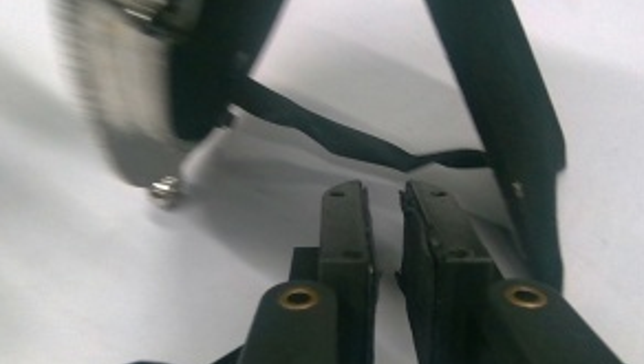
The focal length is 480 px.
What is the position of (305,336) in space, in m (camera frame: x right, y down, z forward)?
(-0.002, 0.020, 0.061)

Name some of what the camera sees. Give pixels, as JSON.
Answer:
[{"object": "black back leg", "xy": [492, 69]}, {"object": "thin black cord", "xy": [340, 135]}]

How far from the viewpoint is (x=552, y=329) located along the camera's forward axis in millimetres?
60

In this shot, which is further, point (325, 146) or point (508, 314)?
point (325, 146)

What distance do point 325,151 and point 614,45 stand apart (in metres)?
0.137

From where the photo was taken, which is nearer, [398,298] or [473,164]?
[398,298]

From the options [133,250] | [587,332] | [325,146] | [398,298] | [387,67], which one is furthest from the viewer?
[387,67]

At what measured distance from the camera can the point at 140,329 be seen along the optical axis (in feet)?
0.428

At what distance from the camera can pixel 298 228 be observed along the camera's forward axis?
0.149 meters

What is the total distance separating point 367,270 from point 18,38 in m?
0.225

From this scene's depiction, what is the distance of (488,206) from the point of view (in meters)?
0.151

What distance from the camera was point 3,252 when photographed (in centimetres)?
15.0

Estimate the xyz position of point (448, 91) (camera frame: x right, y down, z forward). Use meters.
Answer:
(0.050, -0.035, 0.187)

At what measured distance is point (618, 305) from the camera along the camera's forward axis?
0.126 meters

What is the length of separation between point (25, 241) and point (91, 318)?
39 mm

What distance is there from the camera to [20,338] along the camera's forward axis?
5.15 inches

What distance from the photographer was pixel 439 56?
202 millimetres

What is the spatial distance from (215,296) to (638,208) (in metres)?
0.132
